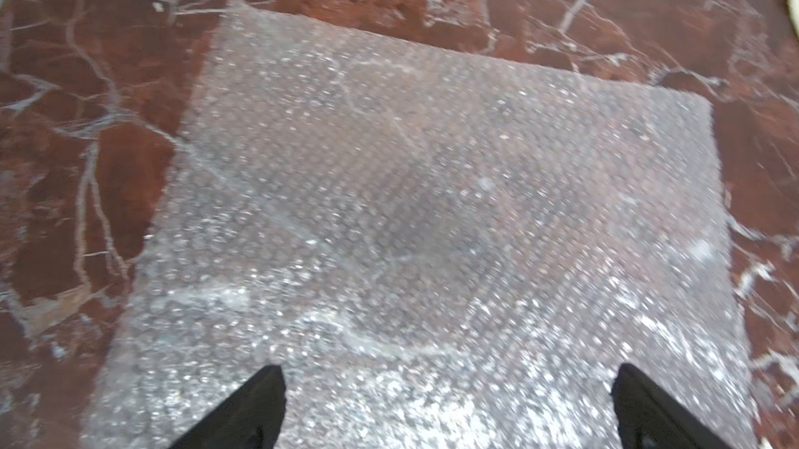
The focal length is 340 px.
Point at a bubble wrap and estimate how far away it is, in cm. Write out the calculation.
Position in the image: (440, 228)
Endpoints: (145, 249), (728, 251)
Apparent size = sqrt((728 - 145)^2 + (251 - 249)^2) = 583 px
Actual size ≈ 41.0 cm
Depth = focal length * actual size / apparent size = 340 * 41.0 / 583 = 23.9 cm
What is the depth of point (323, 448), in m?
0.194
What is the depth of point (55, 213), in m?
0.211
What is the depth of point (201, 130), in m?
0.236
